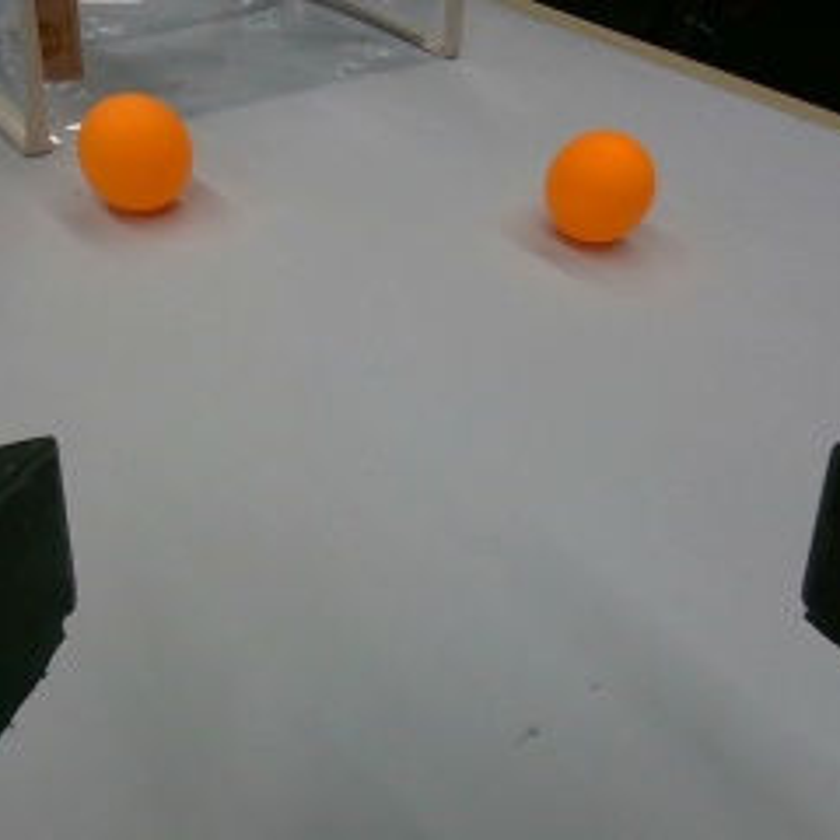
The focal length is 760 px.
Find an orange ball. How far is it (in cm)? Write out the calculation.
Pixel: (134, 148)
Edges: (134, 96), (134, 211)
Apparent span = 211 - 96 = 115 px
Physical span ≈ 3.9 cm
Distance from the camera = focal length × physical span / apparent span = 760 × 3.9 / 115 = 25.8 cm
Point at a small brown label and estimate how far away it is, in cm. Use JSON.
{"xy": [61, 61], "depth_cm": 29.8}
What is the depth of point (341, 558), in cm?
18.0
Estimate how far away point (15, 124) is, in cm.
31.4
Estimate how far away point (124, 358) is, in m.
0.225
